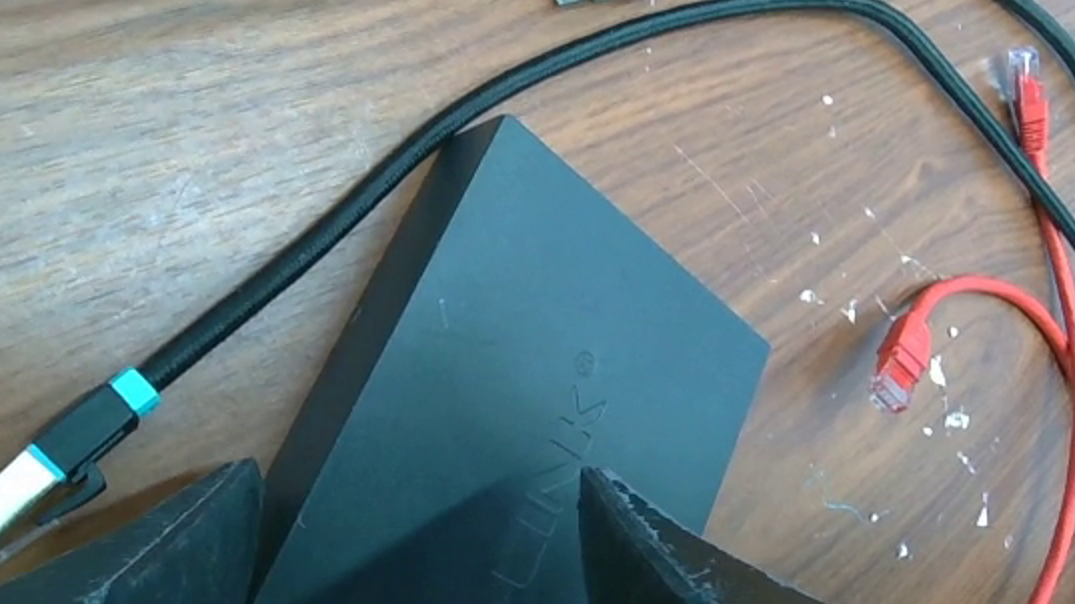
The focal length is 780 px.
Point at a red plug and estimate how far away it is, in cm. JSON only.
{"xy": [903, 353], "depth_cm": 25.9}
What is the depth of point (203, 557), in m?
0.112
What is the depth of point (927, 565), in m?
0.293
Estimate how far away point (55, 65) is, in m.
0.142
